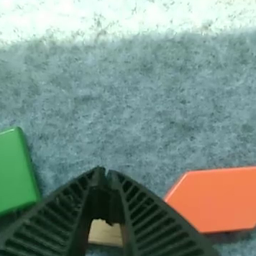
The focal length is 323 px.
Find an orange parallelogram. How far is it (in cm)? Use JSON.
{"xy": [231, 195], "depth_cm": 13.4}
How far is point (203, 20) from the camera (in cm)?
16.5
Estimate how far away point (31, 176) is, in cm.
13.7
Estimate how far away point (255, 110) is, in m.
0.152
